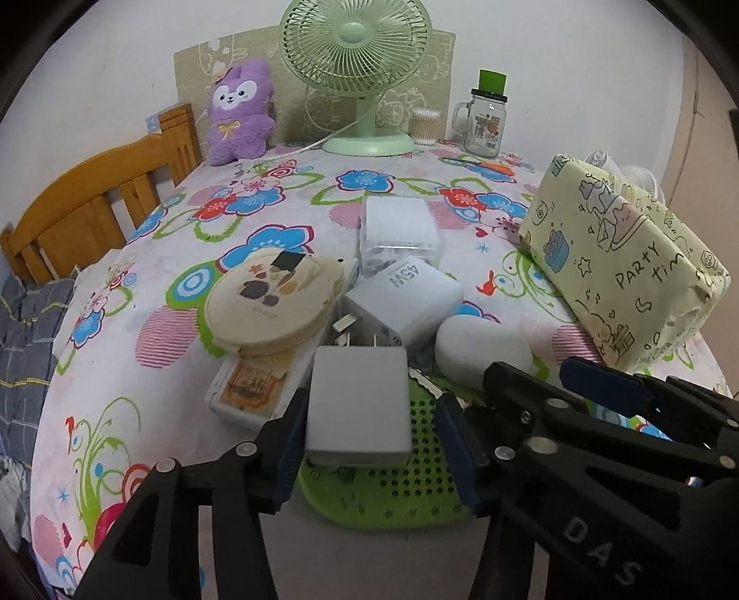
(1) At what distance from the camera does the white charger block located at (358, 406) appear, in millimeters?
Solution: Estimated at 101 mm.
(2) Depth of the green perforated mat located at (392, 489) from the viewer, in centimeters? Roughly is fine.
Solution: I'd estimate 10 cm.
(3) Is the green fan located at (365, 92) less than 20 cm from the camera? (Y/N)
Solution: N.
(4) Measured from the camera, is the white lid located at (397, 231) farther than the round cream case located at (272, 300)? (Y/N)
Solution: Y.
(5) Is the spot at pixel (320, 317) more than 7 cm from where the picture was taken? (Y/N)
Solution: Y.
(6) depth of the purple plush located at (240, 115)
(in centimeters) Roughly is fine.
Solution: Roughly 36 cm.
